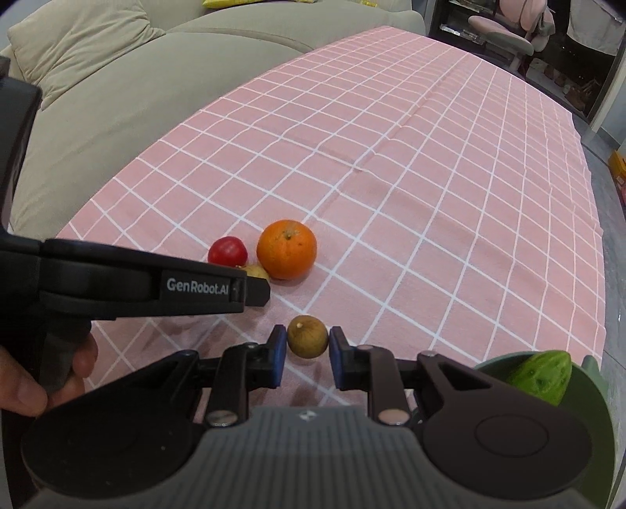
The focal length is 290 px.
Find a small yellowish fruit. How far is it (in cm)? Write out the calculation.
Pixel: (307, 334)
Edges: (307, 315), (307, 359)
Size in pixels = 359 - 315 = 44 px
Real size ≈ 2.3 cm
Distance = focal length · real size / size in pixels = 290 · 2.3 / 44 = 15.2 cm
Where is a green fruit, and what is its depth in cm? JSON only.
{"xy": [544, 375], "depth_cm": 9.3}
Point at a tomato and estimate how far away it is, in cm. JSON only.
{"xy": [229, 251], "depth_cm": 20.9}
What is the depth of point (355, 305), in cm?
21.4
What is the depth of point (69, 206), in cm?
27.8
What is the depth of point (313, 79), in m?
0.397
